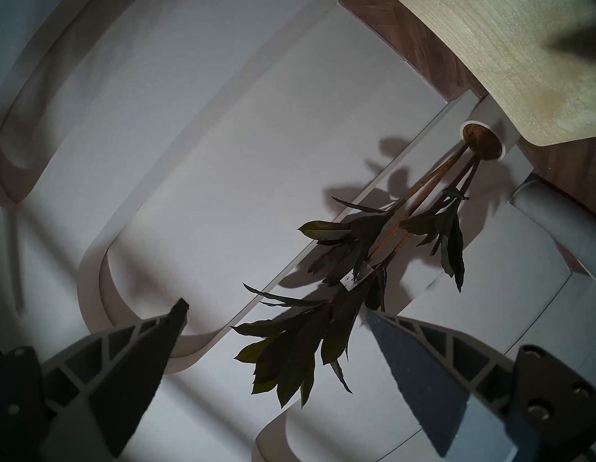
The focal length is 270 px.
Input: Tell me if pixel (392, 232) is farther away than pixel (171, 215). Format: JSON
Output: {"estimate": false}
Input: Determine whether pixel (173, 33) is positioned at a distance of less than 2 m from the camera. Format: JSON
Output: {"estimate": true}
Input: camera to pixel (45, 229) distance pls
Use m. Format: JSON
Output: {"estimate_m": 1.21}
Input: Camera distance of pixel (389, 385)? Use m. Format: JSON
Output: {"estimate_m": 1.41}
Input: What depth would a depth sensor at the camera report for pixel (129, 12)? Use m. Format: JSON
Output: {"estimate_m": 1.32}
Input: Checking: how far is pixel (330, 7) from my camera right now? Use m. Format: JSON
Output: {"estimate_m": 1.29}
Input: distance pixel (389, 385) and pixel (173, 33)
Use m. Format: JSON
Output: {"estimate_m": 2.11}
